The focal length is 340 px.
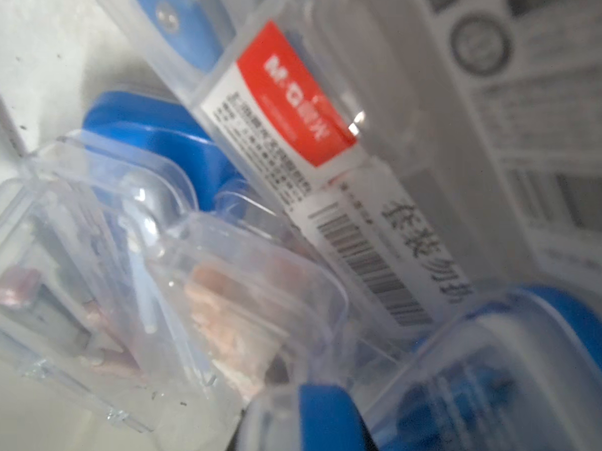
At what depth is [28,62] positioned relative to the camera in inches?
3.52

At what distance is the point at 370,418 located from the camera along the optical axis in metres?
0.101

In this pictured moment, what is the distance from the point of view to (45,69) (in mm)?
90

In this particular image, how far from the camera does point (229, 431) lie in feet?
0.854

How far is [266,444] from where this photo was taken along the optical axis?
6.3 cm

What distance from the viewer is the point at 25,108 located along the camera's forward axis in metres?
0.097

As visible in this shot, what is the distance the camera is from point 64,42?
0.087 meters

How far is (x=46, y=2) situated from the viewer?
80 mm

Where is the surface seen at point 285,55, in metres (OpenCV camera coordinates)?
(-0.003, -0.030, 0.065)

